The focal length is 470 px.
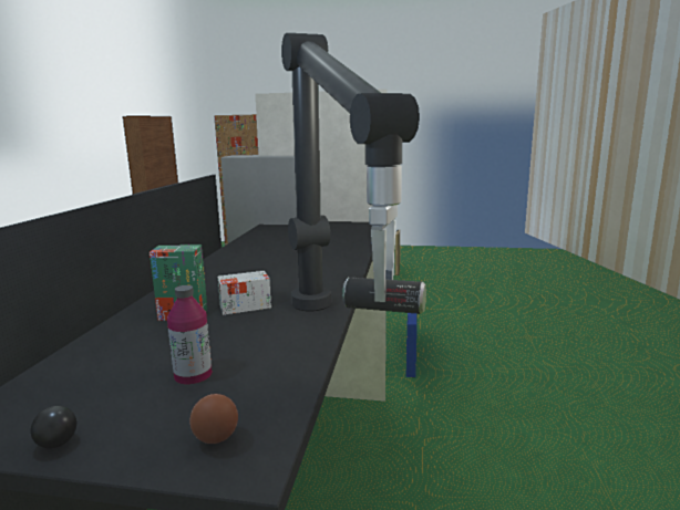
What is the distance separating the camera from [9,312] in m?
1.120

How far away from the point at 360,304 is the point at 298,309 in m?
0.385

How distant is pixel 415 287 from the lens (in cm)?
75.9

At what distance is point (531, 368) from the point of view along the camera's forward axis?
8.768ft

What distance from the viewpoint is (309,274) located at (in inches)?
44.48

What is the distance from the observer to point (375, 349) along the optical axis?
7.612 ft

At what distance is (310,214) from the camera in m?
1.089

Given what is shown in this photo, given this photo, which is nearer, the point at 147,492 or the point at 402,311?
the point at 147,492

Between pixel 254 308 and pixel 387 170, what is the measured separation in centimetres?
57.5

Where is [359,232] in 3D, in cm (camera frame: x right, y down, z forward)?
(8.1, -9.2, 193.9)

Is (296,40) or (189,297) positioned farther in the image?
(296,40)

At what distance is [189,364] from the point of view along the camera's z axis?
817 mm

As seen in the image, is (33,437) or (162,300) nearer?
(33,437)

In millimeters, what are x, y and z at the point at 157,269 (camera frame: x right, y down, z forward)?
(-414, 32, 1064)

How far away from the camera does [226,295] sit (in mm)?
1116

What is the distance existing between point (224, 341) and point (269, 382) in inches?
8.02

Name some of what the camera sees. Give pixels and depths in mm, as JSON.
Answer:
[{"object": "ball", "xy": [214, 418], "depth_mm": 643}, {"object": "bottle", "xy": [188, 339], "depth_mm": 805}, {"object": "can", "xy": [394, 295], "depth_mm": 762}]

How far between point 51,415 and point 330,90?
67.0cm
